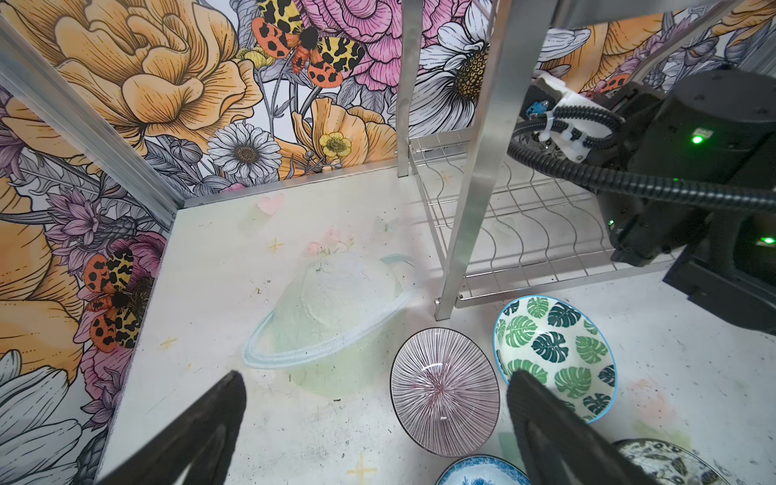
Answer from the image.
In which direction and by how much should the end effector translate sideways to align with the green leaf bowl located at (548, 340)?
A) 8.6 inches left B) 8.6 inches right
B
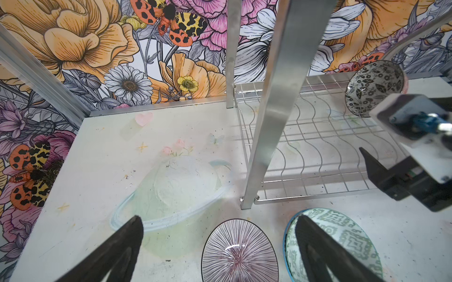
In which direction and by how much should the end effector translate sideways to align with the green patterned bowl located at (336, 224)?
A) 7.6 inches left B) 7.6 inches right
B
